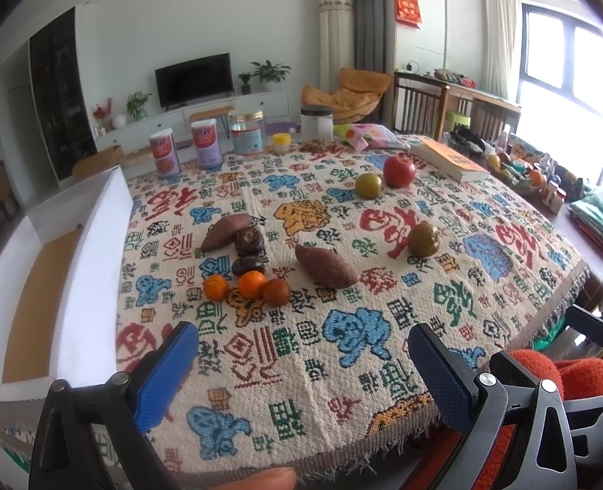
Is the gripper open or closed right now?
Open
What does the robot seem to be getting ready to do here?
It seems to be getting ready to pick up produce from the table, perhaps to put it in the box.
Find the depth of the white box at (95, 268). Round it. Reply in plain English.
Along the camera's viewing axis, the white box at (95, 268) is 10 inches out.
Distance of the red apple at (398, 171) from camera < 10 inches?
no
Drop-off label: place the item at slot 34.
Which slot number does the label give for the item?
Slot 34
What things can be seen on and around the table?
Fruit, brown tubers, canisters, a book, a white box
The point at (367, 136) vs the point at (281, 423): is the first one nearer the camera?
no
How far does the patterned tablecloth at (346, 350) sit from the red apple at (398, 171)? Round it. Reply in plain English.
As the crow flies, the red apple at (398, 171) to the patterned tablecloth at (346, 350) is 15 inches.
